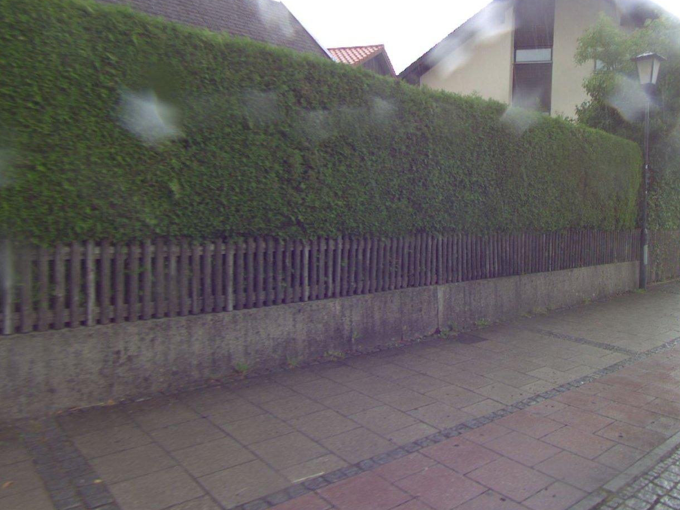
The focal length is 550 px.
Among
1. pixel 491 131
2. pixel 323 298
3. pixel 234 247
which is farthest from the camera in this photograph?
pixel 491 131

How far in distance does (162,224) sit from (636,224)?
8.86 metres

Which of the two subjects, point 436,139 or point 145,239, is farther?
point 436,139

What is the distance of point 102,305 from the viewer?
4.00 m

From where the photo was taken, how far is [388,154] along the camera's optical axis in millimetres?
5448

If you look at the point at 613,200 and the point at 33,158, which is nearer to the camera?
the point at 33,158

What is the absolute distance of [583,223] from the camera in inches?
318

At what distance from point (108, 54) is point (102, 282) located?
4.85 ft

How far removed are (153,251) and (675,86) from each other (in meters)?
10.3

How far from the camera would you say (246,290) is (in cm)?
472

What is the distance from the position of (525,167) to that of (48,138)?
537cm

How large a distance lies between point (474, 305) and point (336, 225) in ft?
7.17

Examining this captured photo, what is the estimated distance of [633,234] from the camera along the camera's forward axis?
9453 mm

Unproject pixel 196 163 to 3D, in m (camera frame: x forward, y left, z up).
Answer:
(4.23, 1.04, 0.66)

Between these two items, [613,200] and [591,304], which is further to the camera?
[613,200]

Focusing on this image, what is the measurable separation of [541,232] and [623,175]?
242cm

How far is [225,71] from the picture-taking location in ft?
14.3

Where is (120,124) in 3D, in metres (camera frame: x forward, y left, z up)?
(3.90, 1.47, 0.85)

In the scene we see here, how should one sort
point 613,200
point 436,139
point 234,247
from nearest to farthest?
point 234,247
point 436,139
point 613,200

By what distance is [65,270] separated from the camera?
4.43 meters

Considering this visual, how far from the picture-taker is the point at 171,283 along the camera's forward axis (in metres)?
4.27

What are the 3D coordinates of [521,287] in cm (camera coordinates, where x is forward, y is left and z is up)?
(705, -237, -41)

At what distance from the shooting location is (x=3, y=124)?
3504 mm
